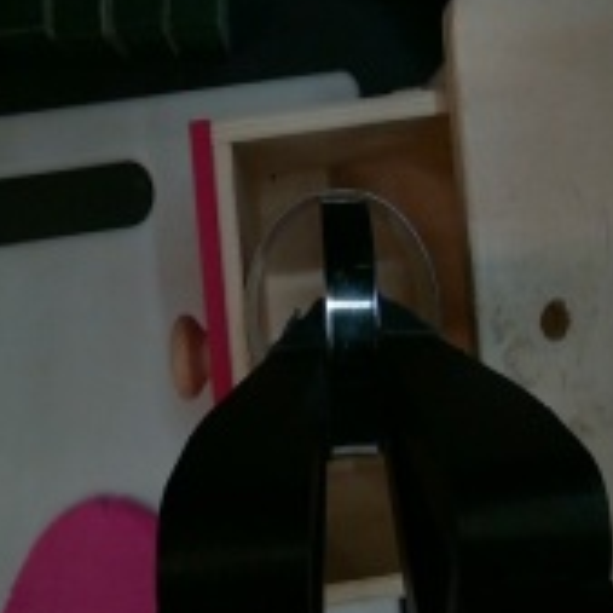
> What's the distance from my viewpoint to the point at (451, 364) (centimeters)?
around 10.1 centimeters
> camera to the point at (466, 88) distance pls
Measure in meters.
around 0.158 meters
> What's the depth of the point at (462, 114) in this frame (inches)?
around 6.2 inches
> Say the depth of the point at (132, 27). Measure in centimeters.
around 23.6 centimeters
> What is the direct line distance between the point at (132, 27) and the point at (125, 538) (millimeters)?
around 175 millimeters
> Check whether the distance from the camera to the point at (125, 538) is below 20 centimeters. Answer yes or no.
no
